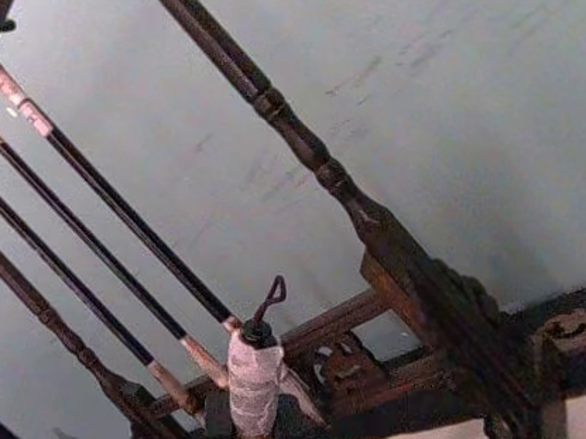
Q: Identify the one closer to the camera: pixel 359,58 or pixel 75,415.
A: pixel 359,58
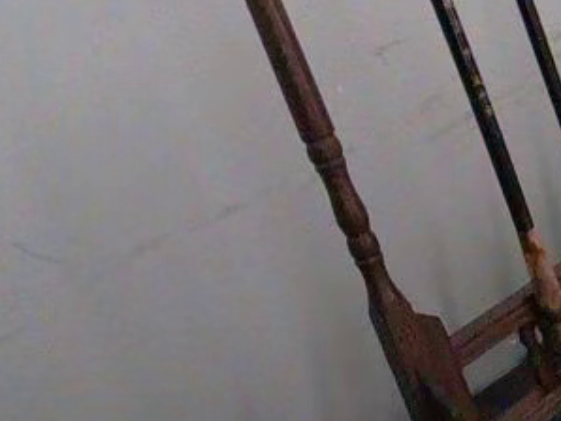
Q: Identify the one closer to the camera: pixel 113,418 or pixel 400,324.
A: pixel 400,324
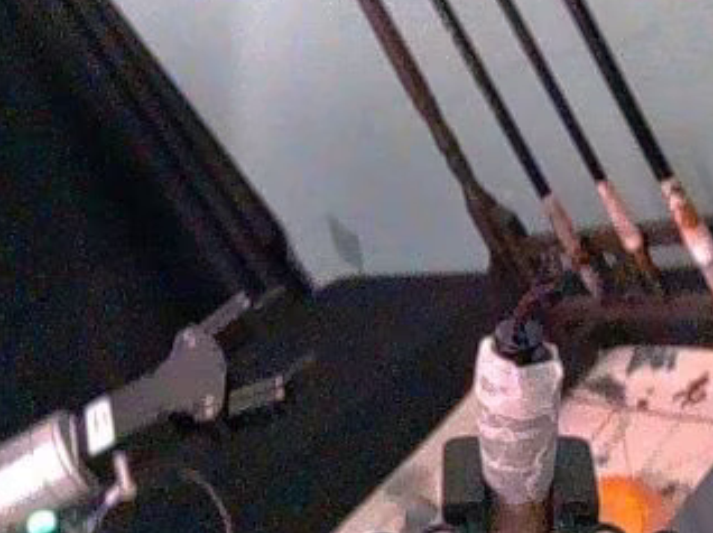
Q: Identify the one closer to the camera: pixel 380,30 or pixel 442,195.
A: pixel 380,30
